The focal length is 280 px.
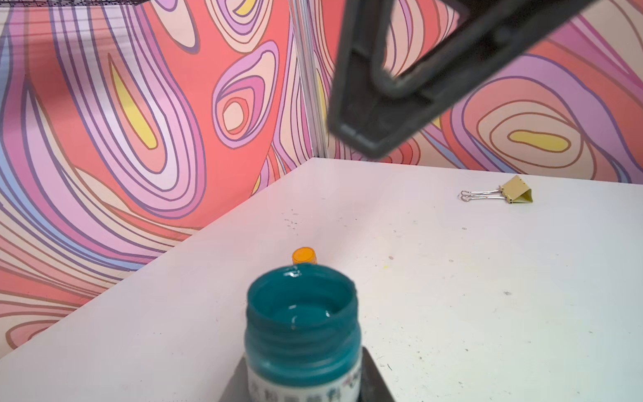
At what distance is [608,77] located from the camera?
48.5 cm

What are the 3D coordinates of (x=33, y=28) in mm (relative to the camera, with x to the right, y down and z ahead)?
(-392, -219, 350)

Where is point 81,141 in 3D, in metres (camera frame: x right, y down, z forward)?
(-0.373, -0.086, 0.404)

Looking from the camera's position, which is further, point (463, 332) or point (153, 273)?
point (153, 273)

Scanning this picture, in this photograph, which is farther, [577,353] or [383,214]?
[383,214]

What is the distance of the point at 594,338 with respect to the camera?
0.274 metres

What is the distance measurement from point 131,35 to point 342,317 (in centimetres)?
57.4

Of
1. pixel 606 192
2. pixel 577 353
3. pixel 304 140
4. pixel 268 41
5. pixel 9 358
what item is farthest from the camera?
pixel 304 140

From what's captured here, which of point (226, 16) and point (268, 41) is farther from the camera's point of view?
point (268, 41)

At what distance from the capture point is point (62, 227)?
0.392 metres

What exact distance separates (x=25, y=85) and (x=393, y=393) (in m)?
0.568

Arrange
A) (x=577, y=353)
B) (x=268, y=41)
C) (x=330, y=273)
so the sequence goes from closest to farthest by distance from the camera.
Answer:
(x=330, y=273), (x=577, y=353), (x=268, y=41)

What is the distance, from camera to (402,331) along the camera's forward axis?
11.98 inches

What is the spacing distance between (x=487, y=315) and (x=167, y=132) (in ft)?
1.839

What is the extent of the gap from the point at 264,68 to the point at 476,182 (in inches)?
20.73

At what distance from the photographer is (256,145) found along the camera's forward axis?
0.682m

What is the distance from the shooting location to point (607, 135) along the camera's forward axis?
0.515 metres

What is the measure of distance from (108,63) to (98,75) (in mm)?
25

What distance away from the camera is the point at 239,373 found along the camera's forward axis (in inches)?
3.07

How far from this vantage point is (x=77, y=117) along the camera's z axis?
39.7cm

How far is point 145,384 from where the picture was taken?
284mm

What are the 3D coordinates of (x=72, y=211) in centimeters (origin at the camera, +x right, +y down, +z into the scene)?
(-38.6, 1.5, 40.1)

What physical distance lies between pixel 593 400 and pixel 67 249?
633 millimetres
